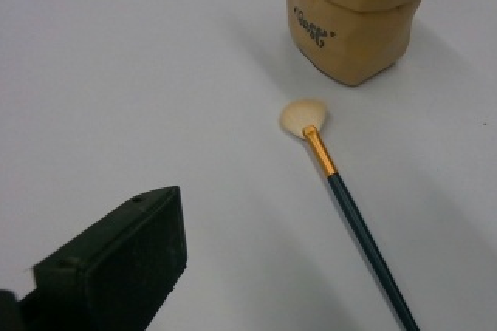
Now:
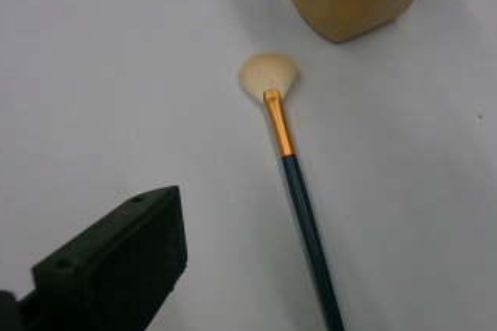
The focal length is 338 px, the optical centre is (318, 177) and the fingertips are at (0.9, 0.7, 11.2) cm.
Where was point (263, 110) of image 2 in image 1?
[304, 143]
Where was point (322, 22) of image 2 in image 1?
[340, 70]
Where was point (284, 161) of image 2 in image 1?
[329, 179]
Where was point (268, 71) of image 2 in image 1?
[304, 112]
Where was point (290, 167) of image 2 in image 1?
[336, 184]
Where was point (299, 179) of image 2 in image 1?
[346, 192]
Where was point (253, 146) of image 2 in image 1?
[299, 172]
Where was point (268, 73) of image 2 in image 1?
[304, 114]
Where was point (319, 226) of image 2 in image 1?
[370, 230]
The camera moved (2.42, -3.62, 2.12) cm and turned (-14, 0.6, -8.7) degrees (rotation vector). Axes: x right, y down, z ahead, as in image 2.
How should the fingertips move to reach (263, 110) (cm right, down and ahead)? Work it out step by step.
Match in image 1: (304, 143)
Lens distortion: small
Without the rotation = (304, 143) rotated by (14, -0.6, 8.7) degrees = (312, 54)
Parallax in y = 54 − 110 = -56 px
Pixels from centre = 54 − 177 = -123 px
Depth = (focal length × move down − pixels from centre × move ahead) / parallax = (338 × (-3.62) − (-123) × 2.12) / (-56) = (-1223.56 − (-260.76)) / (-56) = -962.8 / (-56) = 17.2 cm
Right of the camera = (x − centre x) × depth / focal length = (263 − 318) × 17.2 / 338 = -2.8 cm
Down from the camera = (y − centre y) × depth / focal length = (110 − 177) × 17.2 / 338 = -3.4 cm
From the fingertips = (right, down, depth) − fingertips = (-2.8, -3.4, 17.2) − (0.9, 0.7, 11.2) = (-3.7, -4.1, 6.0) cm
Would the fingertips close on that exact spot? no
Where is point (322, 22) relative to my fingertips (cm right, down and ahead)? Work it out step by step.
Match in image 1: (340, 70)
Lens distortion: small
Without the rotation = (340, 70) rotated by (14, -0.6, 8.7) degrees = (363, -25)
Parallax in y = -25 − 22 = -47 px
Pixels from centre = -25 − 177 = -202 px
Depth = (focal length × move down − pixels from centre × move ahead) / parallax = (338 × (-3.62) − (-202) × 2.12) / (-47) = (-1223.56 − (-428.24)) / (-47) = -795.32 / (-47) = 16.9 cm
Right of the camera = (x − centre x) × depth / focal length = (322 − 318) × 16.9 / 338 = 0.2 cm
Down from the camera = (y − centre y) × depth / focal length = (22 − 177) × 16.9 / 338 = -7.8 cm
From the fingertips = (right, down, depth) − fingertips = (0.2, -7.8, 16.9) − (0.9, 0.7, 11.2) = (-0.7, -8.5, 5.7) cm
Would the fingertips close on that exact spot? no
